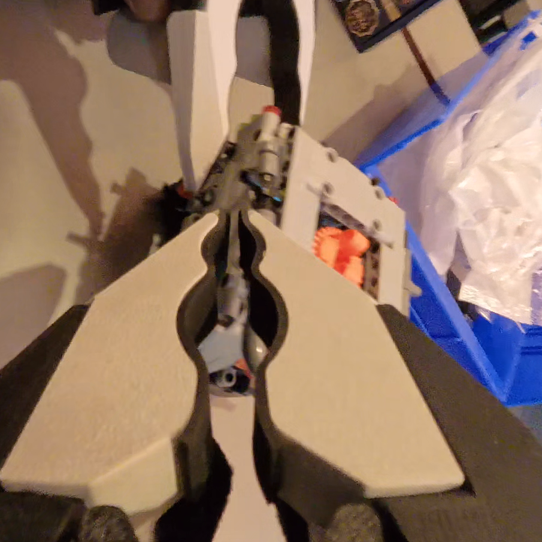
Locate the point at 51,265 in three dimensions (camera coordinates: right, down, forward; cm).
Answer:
(-10.3, -0.3, 21.7)

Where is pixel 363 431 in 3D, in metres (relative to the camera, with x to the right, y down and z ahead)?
(0.013, 0.023, 0.072)

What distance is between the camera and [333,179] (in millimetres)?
194

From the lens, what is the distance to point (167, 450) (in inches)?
2.66

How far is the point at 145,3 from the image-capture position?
0.564ft

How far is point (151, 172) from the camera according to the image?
26.4 centimetres

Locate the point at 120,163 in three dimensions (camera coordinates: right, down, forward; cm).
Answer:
(-8.2, -5.8, 25.2)

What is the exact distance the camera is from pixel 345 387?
79 mm

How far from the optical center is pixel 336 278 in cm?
10.4

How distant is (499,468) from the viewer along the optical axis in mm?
69

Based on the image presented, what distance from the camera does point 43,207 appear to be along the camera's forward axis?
0.22m

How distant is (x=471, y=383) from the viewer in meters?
0.08
